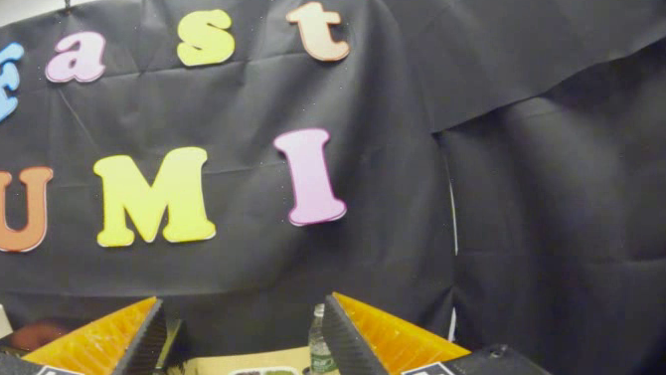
If I'm looking through this camera, how far away is the spot at pixel [443, 35]? Answer in a sentence.
=> The depth of the spot at pixel [443, 35] is 82.5 centimeters.
depth from camera for the spot at pixel [190, 22]
Answer in a sentence.
=> The depth of the spot at pixel [190, 22] is 86.9 centimeters.
Tell me the distance from the viewpoint to the spot at pixel [394, 254]. Answer in a sentence.
=> Judging by eye, the spot at pixel [394, 254] is 94.6 centimeters from the camera.
